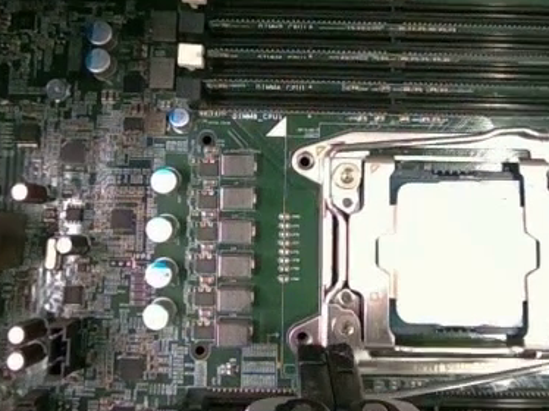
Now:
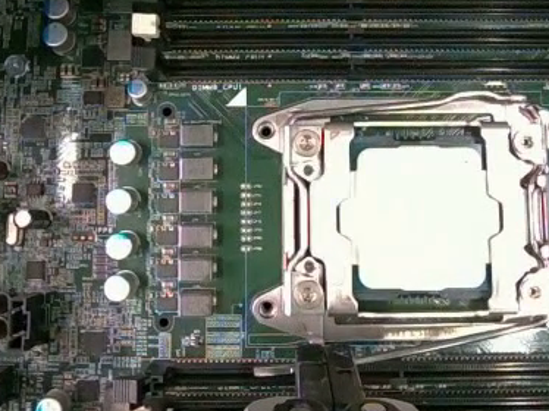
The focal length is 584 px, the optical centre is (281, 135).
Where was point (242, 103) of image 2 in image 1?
[282, 133]
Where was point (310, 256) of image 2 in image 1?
[348, 288]
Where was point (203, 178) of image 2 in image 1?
[242, 207]
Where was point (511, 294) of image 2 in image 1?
[546, 331]
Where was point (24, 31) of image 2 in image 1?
[65, 55]
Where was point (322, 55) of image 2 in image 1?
[362, 87]
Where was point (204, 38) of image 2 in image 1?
[246, 68]
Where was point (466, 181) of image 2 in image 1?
[503, 217]
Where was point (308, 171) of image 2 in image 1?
[348, 203]
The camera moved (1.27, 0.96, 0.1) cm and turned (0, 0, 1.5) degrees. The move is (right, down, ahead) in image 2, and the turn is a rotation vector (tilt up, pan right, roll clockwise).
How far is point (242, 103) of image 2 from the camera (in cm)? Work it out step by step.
In image 1: (282, 133)
Lens distortion: small
Corrected for the turn = (282, 133) rotated by (0, 0, -1.5) degrees = (282, 133)
Shift in x = 282 - 242 = 40 px
Pixels from centre = 282 - 281 = 1 px
Depth = (focal length * move right - pixels from centre * move ahead) / shift = (584 * 1.27 - 1 * 0.1) / 40 = (741.68 - 0.1) / 40 = 741.58 / 40 = 18.5 cm
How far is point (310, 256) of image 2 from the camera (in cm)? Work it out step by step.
In image 1: (348, 288)
Lens distortion: small
Corrected for the turn = (348, 288) rotated by (0, 0, -1.5) degrees = (352, 286)
Shift in x = 352 - 310 = 42 px
Pixels from centre = 352 - 281 = 71 px
Depth = (focal length * move right - pixels from centre * move ahead) / shift = (584 * 1.27 - 71 * 0.1) / 42 = (741.68 - 7.1) / 42 = 734.58 / 42 = 17.5 cm
